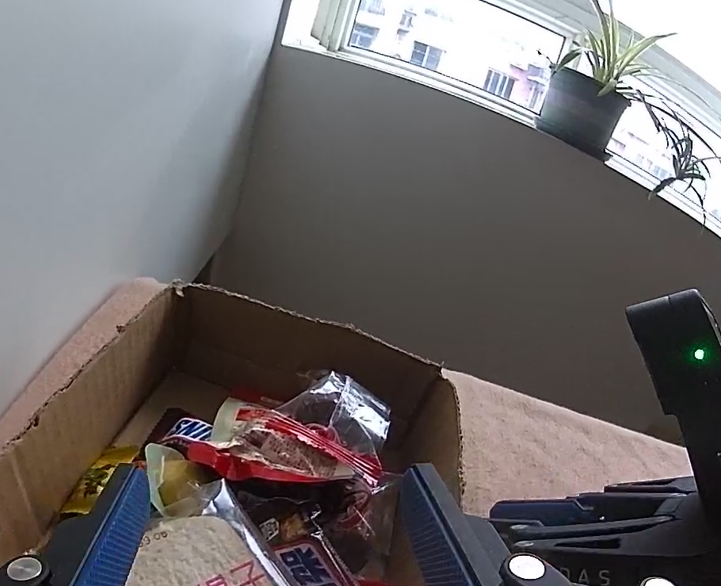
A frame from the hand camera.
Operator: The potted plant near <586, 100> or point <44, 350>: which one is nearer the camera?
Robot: point <44, 350>
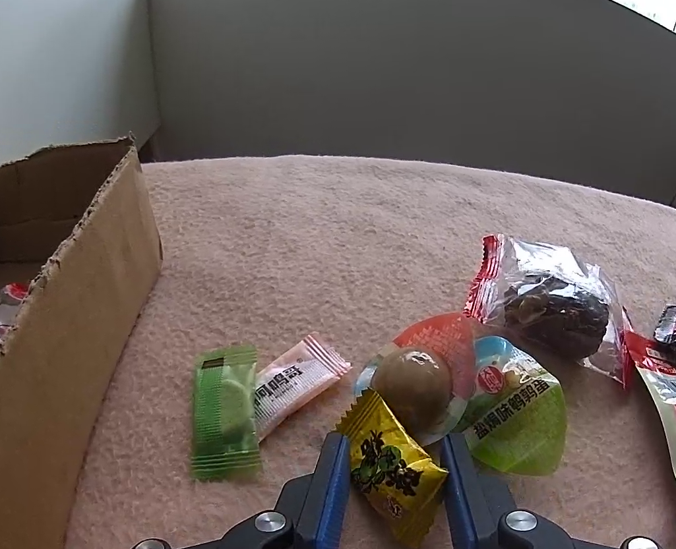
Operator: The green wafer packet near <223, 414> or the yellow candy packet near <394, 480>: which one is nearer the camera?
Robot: the yellow candy packet
